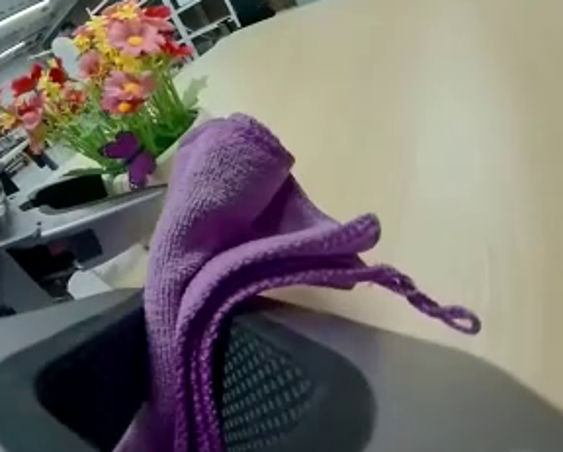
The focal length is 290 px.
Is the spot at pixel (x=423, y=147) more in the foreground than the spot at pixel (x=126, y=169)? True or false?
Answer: False
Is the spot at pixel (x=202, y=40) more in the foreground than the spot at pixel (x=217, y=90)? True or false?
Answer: False
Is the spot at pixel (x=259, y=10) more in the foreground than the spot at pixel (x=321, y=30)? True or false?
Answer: False
